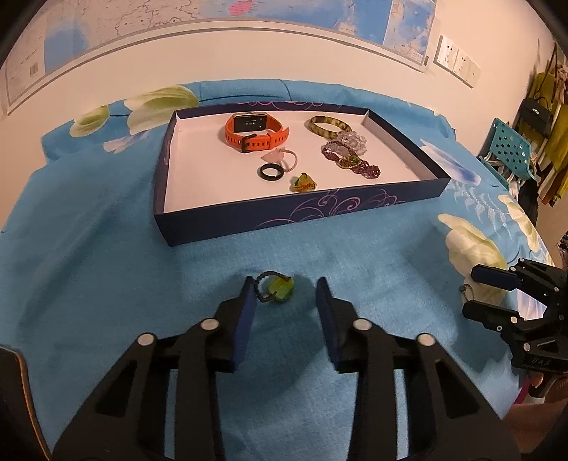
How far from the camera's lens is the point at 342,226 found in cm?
17.1

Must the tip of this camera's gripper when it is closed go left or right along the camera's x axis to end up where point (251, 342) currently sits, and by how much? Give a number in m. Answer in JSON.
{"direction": "left", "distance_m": 0.019}

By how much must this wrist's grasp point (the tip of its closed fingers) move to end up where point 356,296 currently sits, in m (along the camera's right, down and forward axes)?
(0.047, 0.010, 0.002)

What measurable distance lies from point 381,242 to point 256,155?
147mm

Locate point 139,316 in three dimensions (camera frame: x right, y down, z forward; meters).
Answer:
(-0.088, 0.053, 0.103)

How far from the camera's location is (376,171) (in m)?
0.22

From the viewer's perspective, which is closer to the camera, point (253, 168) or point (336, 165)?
point (253, 168)

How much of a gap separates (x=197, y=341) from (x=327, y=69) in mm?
431

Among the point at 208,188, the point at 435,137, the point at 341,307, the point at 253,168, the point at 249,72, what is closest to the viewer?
the point at 341,307

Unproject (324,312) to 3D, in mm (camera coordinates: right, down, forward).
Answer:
(18, 40, 98)

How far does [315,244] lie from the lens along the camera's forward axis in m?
0.16

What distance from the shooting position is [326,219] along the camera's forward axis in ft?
0.57

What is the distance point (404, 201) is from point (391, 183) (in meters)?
0.05

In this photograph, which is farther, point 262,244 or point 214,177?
point 214,177

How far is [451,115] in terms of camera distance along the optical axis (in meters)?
0.47

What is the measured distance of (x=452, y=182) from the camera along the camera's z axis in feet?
0.86

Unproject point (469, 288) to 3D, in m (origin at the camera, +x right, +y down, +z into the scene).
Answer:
(0.170, 0.056, 0.143)

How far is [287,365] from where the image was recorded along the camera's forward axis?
10.1 cm

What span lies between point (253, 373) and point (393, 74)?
1.793ft

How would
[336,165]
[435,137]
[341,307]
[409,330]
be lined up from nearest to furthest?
1. [341,307]
2. [409,330]
3. [336,165]
4. [435,137]

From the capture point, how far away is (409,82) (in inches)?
14.46

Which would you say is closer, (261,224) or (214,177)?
(261,224)

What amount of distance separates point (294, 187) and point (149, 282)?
0.14 meters

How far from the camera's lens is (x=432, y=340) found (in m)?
0.06

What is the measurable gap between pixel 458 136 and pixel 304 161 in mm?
735

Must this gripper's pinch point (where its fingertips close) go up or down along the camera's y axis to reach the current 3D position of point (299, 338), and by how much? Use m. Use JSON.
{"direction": "down", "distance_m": 0.027}

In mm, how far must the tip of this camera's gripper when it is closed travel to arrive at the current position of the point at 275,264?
17
